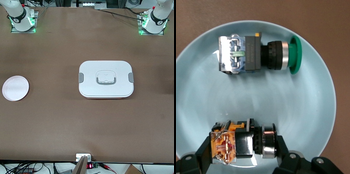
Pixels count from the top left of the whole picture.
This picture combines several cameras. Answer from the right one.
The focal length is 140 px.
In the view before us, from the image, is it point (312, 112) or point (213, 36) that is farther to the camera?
point (312, 112)

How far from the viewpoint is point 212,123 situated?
0.163 meters

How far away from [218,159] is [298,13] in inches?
7.15

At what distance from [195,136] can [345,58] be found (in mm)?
205

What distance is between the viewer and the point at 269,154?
13.6cm

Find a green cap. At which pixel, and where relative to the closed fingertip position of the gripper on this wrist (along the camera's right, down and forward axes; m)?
[295,54], offset (0.052, -0.095, -0.023)

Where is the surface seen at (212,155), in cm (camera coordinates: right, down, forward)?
(-5.1, 6.8, 13.5)

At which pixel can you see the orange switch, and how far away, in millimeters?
[241,141], 135 millimeters

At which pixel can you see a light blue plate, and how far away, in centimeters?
(191, 109), 15.8 centimeters

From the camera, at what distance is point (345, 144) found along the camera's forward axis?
18.8 cm

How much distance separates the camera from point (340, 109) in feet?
0.599

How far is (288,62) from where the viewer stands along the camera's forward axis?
0.464 feet

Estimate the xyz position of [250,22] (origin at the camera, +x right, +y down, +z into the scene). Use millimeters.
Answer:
(-12, -65, 140)

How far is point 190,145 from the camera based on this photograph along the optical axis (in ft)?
0.514

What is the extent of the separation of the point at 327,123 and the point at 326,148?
44 mm

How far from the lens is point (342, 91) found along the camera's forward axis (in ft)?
0.593

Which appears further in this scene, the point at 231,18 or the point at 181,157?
the point at 231,18

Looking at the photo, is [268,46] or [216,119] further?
[216,119]

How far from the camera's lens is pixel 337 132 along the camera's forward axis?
185 millimetres

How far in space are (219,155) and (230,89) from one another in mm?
70
